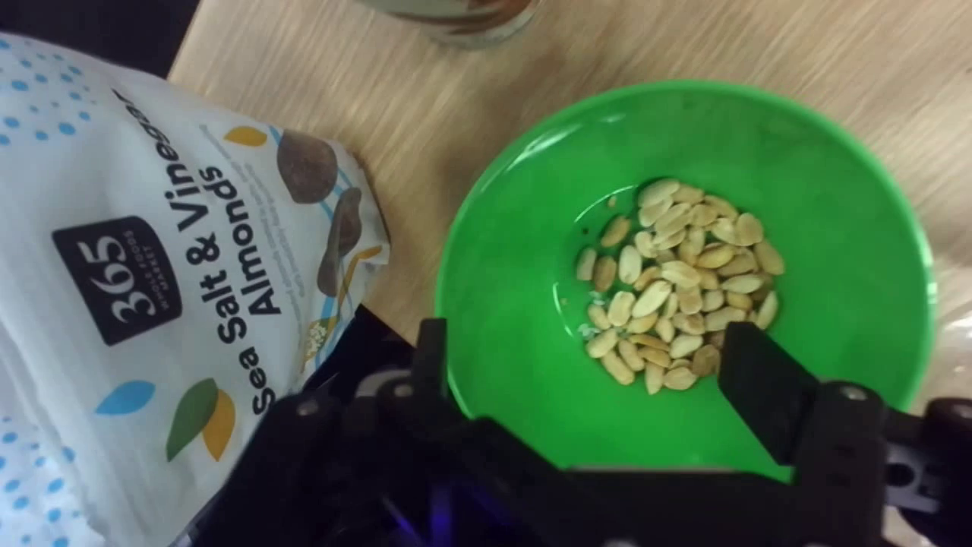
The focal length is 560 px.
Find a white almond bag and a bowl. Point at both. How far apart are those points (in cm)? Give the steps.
White almond bag: at (190, 266), depth ~ 16.6 cm
Bowl: at (516, 266), depth ~ 24.0 cm
Gap in the image plane ~ 10.1 cm
Depth gap = 24.0 - 16.6 = 7.4 cm
Straight-line distance = sqrt(gap in the image plane**2 + depth gap**2) = sqrt(10.1**2 + 7.4**2) = 12.5 cm
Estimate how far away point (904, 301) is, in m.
0.176
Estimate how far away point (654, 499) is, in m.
0.089
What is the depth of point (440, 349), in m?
0.138
